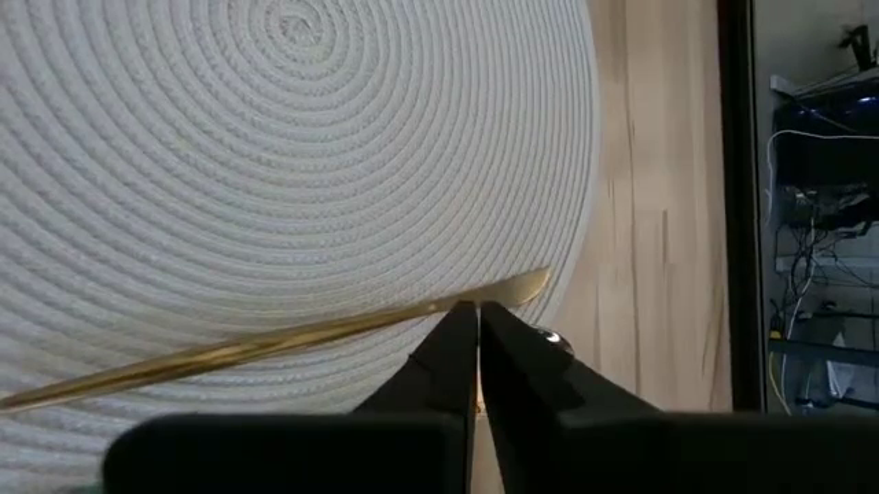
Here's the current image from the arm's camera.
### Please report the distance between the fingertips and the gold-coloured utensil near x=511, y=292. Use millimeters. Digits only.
122

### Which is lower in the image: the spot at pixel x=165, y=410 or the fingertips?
the spot at pixel x=165, y=410

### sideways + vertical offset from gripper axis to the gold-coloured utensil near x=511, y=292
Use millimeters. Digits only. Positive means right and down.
26, 46

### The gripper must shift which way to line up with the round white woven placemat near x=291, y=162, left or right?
left

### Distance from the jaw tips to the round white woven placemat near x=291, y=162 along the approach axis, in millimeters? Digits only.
68

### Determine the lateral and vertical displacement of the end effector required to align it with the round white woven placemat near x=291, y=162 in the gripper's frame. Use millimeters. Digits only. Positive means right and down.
-65, -28

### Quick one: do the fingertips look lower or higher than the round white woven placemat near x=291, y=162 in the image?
lower

